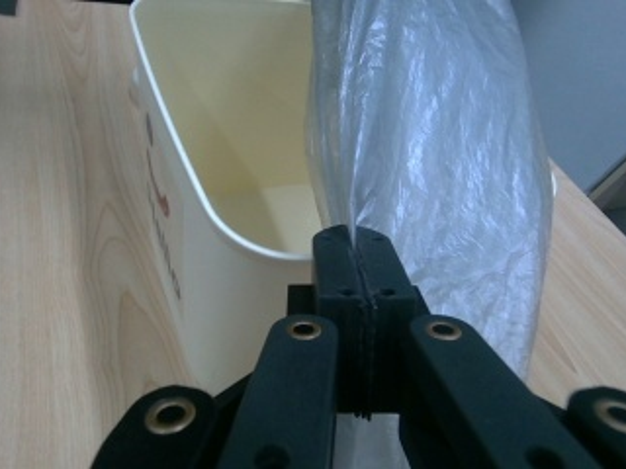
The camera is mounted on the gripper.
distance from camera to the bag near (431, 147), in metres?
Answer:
about 0.162 metres
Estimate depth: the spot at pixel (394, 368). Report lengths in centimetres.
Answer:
about 7.9 centimetres
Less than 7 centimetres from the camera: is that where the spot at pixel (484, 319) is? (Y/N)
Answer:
N
